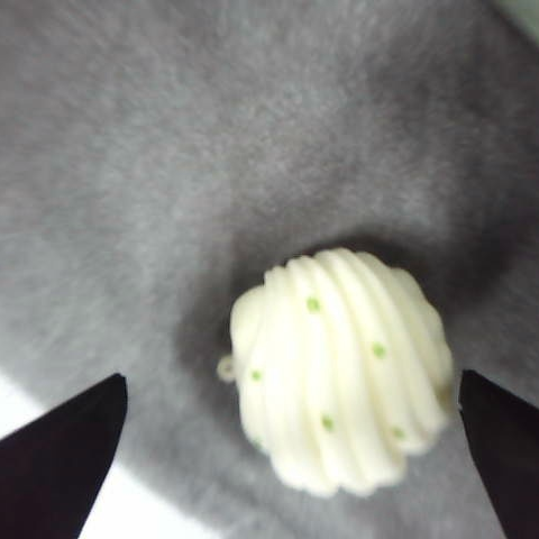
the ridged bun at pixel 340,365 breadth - 5.0 cm
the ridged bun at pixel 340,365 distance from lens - 10.5 cm
